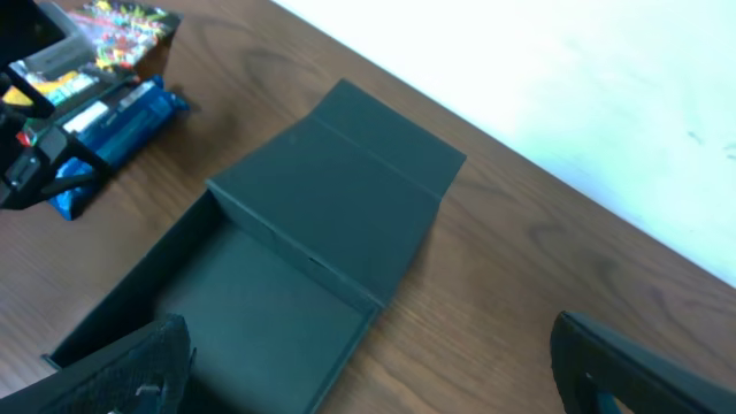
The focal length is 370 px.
Q: Along the gripper's forward direction, how far do the fingertips have left to the blue snack packet? Answer in mm.
A: 335 mm along the approach axis.
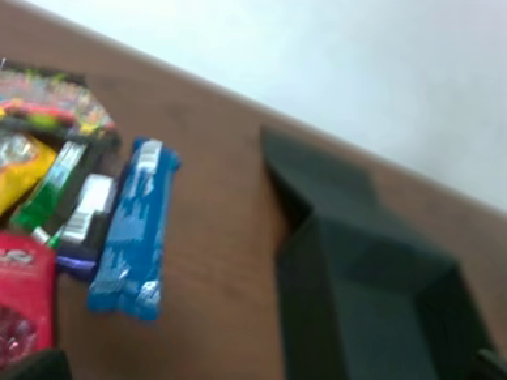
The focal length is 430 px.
Q: Along the gripper's forward direction, how far do the fingertips have left to the blue-edged packet located at <124, 290>? Answer in mm.
A: 192 mm along the approach axis.
